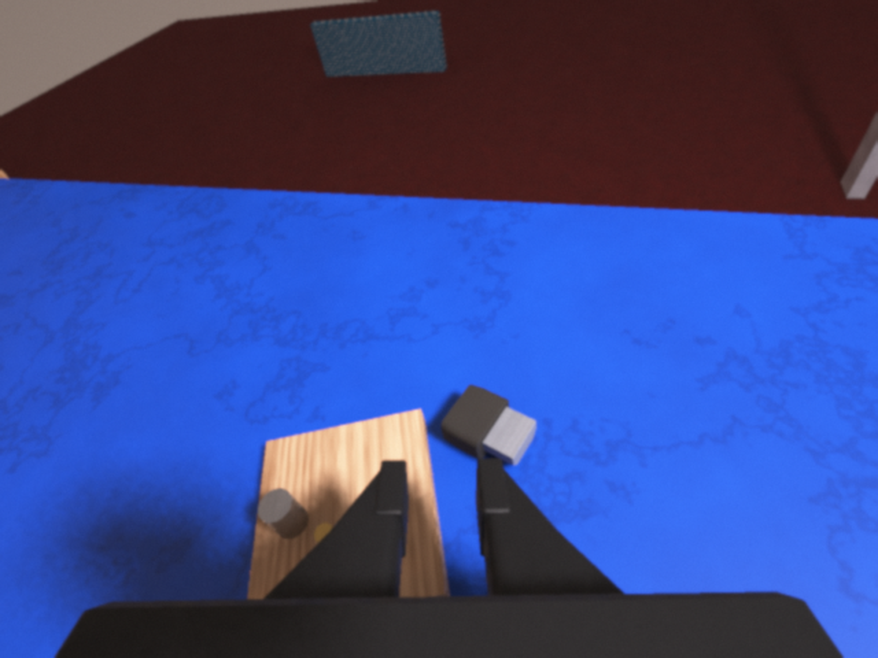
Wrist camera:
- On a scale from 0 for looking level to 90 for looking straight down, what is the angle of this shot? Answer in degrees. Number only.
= 47
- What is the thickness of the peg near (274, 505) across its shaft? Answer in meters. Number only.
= 0.013
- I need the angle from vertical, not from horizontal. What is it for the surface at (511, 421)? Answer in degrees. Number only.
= 90
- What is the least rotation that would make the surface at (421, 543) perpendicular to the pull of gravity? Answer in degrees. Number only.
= 0
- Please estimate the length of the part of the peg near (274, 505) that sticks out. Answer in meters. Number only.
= 0.017
